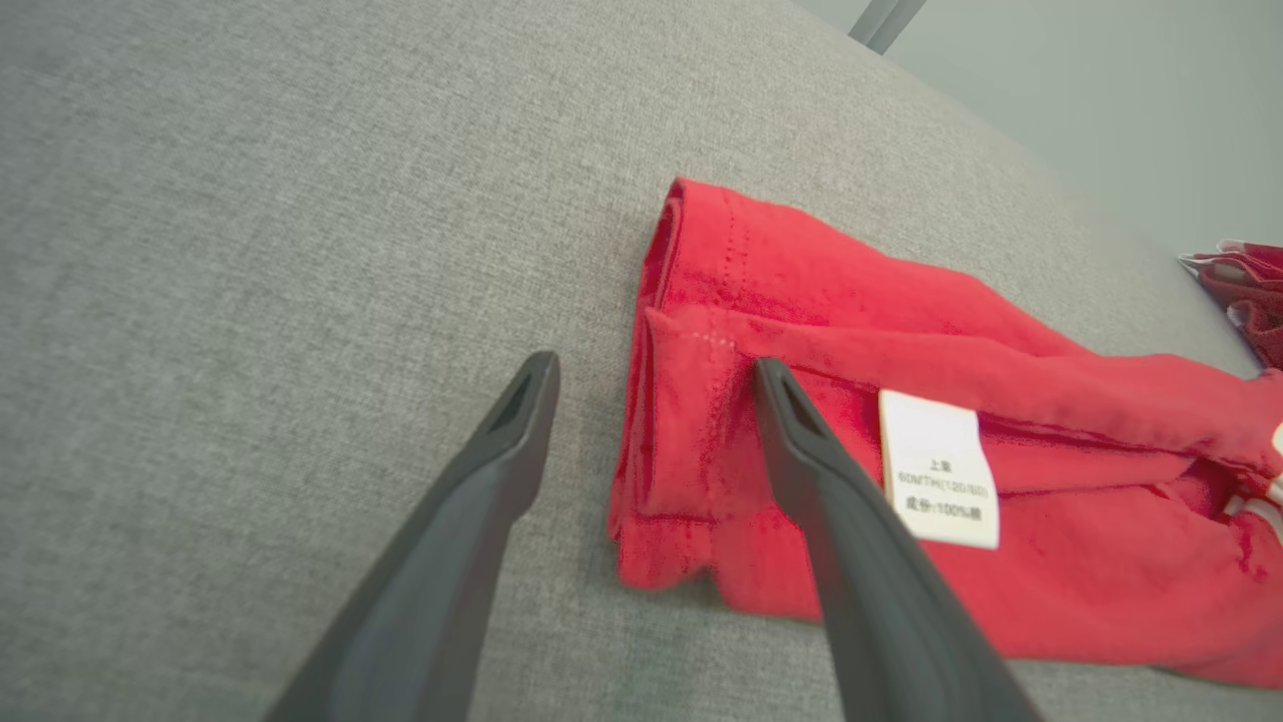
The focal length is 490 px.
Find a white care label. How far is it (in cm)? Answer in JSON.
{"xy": [942, 492], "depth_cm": 10.4}
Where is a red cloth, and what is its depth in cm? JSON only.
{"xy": [1129, 578], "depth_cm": 14.1}
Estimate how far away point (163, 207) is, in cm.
10.0
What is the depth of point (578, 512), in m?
0.11
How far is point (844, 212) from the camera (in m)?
0.19
